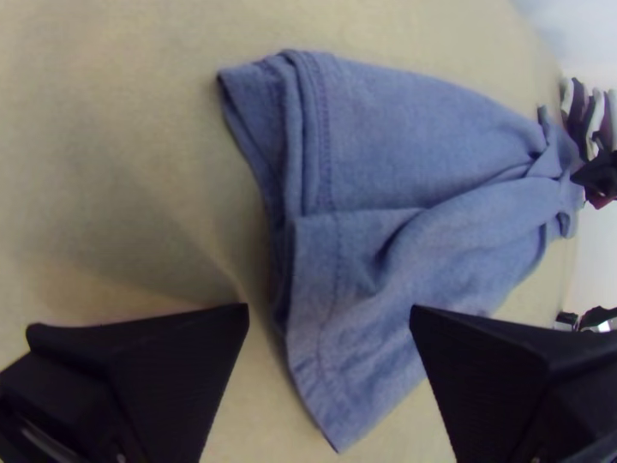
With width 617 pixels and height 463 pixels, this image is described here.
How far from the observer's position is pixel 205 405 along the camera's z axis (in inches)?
2.98

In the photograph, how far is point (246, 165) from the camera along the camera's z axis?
0.378 feet

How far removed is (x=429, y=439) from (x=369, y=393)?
15.7 cm

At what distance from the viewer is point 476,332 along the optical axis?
0.062 m

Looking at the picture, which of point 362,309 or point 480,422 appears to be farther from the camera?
point 362,309

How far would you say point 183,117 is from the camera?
100mm

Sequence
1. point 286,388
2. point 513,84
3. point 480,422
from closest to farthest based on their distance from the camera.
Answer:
1. point 480,422
2. point 286,388
3. point 513,84

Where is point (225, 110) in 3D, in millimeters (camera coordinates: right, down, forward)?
(-33, -48, 107)

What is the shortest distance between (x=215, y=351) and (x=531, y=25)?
28.32 inches

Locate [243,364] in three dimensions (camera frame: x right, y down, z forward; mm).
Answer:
(-29, 59, 120)

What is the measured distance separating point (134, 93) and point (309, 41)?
85mm

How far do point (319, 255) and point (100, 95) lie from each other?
0.108 meters

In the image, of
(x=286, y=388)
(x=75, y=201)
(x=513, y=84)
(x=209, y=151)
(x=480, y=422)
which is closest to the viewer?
(x=480, y=422)

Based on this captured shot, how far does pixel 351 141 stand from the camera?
12.7 centimetres

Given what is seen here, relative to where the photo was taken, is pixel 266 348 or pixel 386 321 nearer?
pixel 266 348

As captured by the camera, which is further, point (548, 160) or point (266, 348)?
point (548, 160)

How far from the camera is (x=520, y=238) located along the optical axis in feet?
0.787

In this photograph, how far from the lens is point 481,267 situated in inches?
7.79

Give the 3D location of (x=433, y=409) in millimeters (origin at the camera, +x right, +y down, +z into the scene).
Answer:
(108, 157, 210)

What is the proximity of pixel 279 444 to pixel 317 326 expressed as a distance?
0.078 meters

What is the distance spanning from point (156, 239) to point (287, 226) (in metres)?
0.051

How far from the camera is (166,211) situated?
100mm

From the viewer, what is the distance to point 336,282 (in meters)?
0.121
